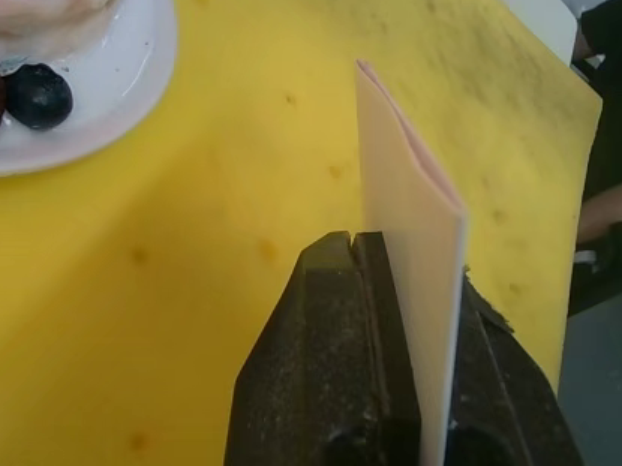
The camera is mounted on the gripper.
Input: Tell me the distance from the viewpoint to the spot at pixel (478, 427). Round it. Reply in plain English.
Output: From the look of it, the spot at pixel (478, 427) is 0.05 m from the camera.
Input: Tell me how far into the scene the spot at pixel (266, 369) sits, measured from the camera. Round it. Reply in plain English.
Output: The depth at the spot at pixel (266, 369) is 0.06 m.
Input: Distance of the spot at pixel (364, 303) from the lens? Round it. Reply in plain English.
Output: The spot at pixel (364, 303) has a depth from the camera of 0.06 m.
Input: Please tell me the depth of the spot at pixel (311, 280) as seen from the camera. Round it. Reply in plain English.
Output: The spot at pixel (311, 280) is at a depth of 0.07 m.
